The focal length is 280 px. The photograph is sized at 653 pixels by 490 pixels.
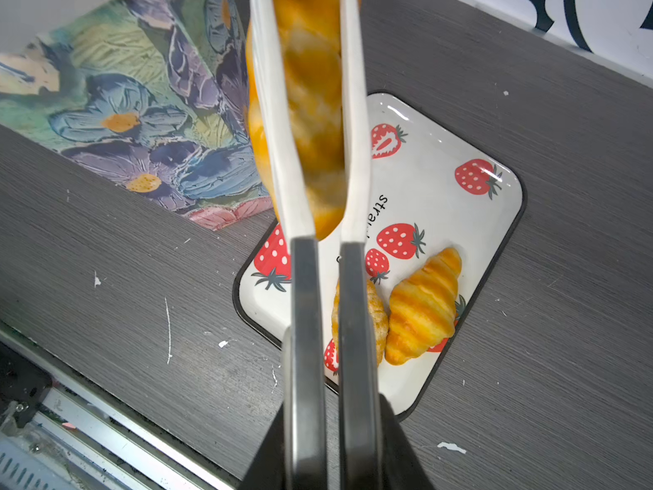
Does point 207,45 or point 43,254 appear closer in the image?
point 207,45

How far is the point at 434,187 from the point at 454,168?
0.126 feet

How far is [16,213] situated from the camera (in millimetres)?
413

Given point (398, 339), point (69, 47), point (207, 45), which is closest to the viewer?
point (69, 47)

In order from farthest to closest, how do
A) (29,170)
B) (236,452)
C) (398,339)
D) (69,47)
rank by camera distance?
(29,170) → (236,452) → (398,339) → (69,47)

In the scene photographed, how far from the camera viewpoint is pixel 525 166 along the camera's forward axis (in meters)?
0.38

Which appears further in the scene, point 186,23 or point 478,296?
point 478,296

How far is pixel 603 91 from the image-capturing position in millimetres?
388

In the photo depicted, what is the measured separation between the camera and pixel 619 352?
33.4 cm

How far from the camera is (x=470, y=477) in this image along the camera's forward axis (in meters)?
0.33

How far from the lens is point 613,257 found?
0.35 metres

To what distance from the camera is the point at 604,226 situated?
35.9cm

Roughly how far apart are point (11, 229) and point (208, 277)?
290mm

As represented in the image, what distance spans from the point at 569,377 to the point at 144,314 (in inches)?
21.70

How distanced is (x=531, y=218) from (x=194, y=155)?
1.348 feet

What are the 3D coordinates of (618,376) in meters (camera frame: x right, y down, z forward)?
(0.366, 0.152, 0.330)

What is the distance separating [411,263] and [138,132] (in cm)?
30.9

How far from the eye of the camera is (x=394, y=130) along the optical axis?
1.293ft

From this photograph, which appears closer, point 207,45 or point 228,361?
point 207,45

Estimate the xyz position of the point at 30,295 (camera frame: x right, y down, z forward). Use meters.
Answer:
(-0.399, 0.063, 0.393)

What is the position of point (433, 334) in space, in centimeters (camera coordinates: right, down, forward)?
(12.2, 9.5, 31.0)

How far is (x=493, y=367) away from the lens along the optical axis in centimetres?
34.2

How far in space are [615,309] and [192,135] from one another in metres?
0.51
